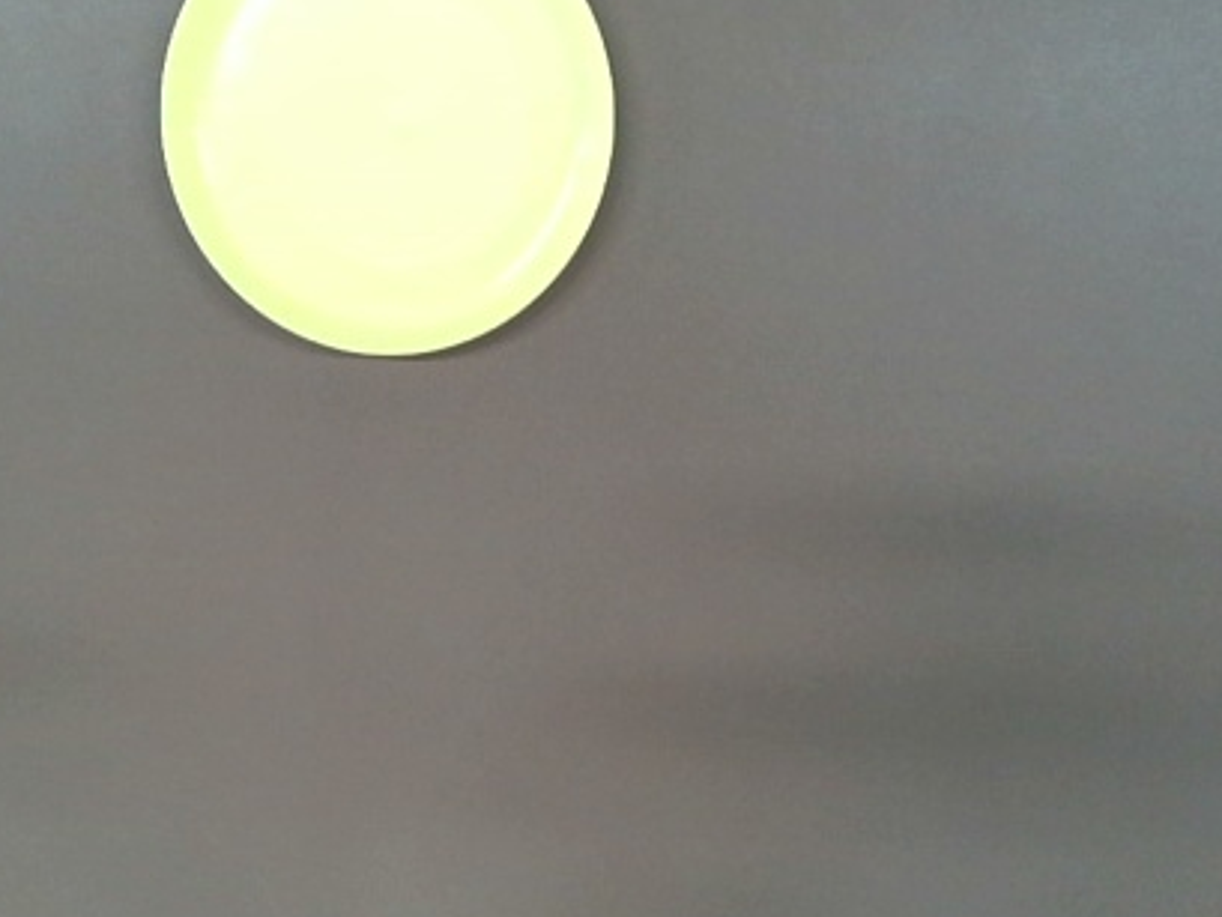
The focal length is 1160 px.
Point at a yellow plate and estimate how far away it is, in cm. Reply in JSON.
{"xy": [386, 67], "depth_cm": 47.6}
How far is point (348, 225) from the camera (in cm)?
49.5
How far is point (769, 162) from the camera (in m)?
0.483
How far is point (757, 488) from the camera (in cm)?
52.4
